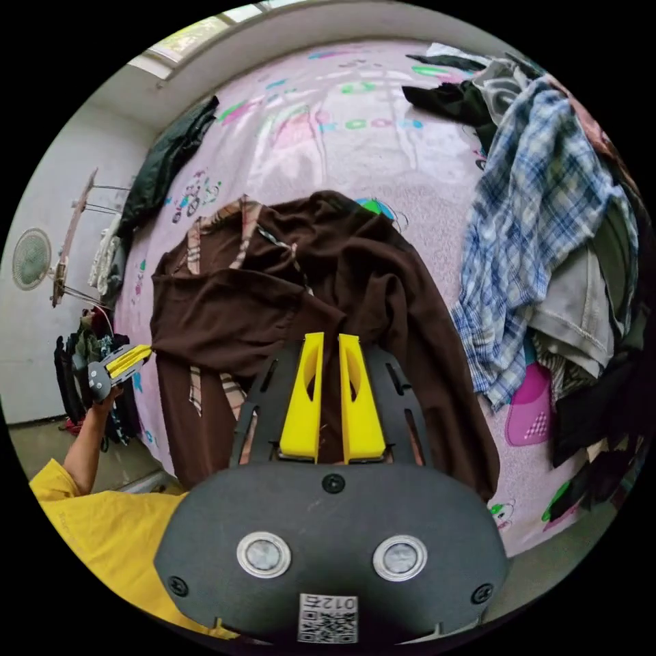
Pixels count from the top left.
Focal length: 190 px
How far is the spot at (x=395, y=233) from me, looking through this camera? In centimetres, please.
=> Approx. 22.2 cm
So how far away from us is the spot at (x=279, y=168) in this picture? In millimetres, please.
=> Approx. 290 mm
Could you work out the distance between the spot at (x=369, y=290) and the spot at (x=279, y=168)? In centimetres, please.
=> Approx. 32.2 cm
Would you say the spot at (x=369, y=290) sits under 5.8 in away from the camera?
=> Nope
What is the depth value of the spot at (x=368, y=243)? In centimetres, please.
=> Approx. 21.6 cm
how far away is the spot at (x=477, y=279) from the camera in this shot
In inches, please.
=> Approx. 7.5 in
